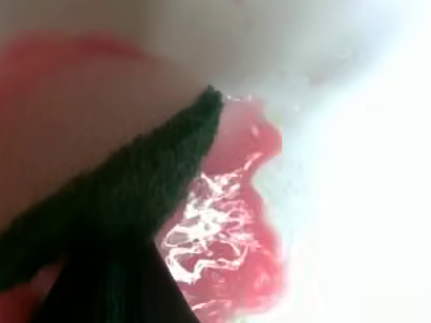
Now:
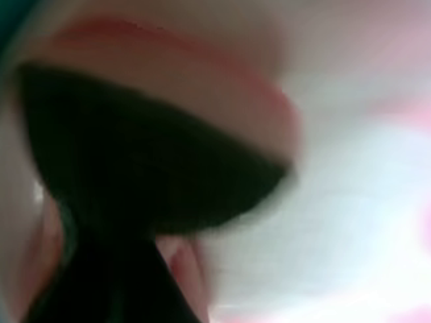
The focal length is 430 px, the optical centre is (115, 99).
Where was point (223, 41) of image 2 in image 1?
out of view
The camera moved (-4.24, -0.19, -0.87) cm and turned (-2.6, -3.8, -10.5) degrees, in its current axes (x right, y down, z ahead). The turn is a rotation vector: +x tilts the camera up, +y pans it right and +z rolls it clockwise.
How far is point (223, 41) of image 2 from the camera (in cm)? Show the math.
In image 1: out of view, so can't triangulate
Depth by eye ≈ 10.0 cm
